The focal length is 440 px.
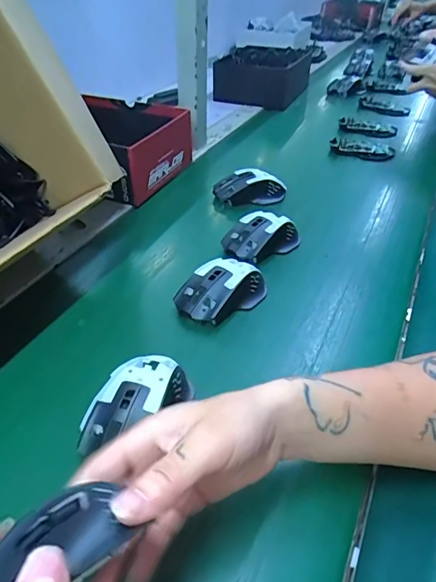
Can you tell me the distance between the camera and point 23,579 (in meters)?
0.165

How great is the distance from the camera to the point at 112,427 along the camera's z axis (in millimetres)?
336

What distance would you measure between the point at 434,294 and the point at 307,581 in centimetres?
35.9

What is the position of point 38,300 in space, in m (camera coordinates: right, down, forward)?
(-0.235, 0.012, 0.574)

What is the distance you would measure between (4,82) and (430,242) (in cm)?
53.4

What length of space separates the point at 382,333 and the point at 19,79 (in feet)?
1.466

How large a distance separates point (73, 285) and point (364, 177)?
23.41 inches

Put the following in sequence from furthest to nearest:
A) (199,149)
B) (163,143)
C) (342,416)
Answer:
(199,149) > (163,143) > (342,416)

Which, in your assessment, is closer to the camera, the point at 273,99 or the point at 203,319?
the point at 203,319

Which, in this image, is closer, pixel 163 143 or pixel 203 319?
pixel 203 319

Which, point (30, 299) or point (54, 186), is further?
point (30, 299)

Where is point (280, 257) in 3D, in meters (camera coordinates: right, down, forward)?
(0.079, -0.043, 0.557)

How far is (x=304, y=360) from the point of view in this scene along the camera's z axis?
1.392ft

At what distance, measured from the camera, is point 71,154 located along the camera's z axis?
1.478 feet

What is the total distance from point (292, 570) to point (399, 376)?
149 mm

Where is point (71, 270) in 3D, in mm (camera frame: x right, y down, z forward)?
(-192, -27, 574)

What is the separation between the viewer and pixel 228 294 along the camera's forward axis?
45.5cm

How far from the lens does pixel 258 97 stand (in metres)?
1.015

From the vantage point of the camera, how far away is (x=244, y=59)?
101.7 centimetres

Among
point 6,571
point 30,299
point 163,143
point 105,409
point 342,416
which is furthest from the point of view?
point 163,143

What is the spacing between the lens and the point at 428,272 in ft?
1.766

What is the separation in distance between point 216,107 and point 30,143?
2.094ft

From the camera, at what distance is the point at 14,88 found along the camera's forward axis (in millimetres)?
435
